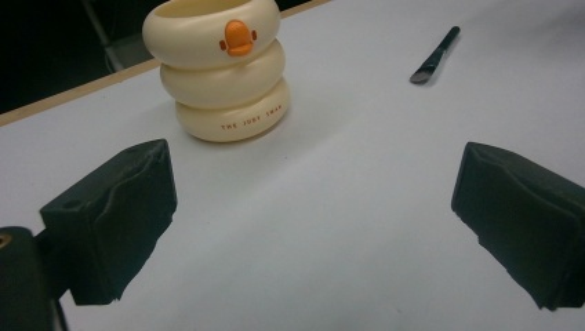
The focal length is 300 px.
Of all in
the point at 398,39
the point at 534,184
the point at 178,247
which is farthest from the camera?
the point at 398,39

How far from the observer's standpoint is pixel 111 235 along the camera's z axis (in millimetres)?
64

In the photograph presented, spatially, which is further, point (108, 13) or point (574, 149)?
point (108, 13)

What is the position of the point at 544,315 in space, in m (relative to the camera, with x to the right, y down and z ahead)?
(0.111, 0.066, 0.131)

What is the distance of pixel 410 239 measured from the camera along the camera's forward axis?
0.166 m

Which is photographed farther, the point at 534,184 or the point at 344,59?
the point at 344,59

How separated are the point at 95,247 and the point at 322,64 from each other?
0.332 metres

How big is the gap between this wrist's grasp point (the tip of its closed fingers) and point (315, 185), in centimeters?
9.5

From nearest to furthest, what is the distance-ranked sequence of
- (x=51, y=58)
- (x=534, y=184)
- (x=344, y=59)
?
1. (x=534, y=184)
2. (x=344, y=59)
3. (x=51, y=58)

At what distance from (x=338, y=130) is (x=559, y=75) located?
0.221 meters

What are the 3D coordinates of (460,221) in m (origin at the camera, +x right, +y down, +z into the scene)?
(0.096, 0.032, 0.171)

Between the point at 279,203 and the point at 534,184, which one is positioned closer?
the point at 534,184

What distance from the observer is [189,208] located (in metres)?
0.201

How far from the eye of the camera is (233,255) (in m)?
0.171

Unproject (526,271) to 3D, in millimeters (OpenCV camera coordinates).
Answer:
(54, 24, 68)

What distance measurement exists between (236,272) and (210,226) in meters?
0.038

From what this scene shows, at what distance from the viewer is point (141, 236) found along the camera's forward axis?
7.4 centimetres

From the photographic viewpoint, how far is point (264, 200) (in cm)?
20.0

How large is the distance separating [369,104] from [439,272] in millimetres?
167

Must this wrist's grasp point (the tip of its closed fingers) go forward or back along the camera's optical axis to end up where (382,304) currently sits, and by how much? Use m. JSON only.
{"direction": "forward", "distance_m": 0.030}

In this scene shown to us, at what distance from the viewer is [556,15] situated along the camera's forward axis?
38.6 centimetres

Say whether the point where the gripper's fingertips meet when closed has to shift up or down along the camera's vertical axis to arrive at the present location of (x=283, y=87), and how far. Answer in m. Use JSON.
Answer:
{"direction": "up", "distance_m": 0.069}

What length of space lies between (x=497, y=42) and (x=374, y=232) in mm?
320

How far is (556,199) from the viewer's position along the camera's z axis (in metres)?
0.061

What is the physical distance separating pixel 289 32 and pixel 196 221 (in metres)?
0.354

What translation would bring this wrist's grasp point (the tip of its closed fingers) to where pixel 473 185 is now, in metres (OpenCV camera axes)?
(0.039, 0.003, -0.032)

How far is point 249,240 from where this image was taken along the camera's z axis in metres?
0.177
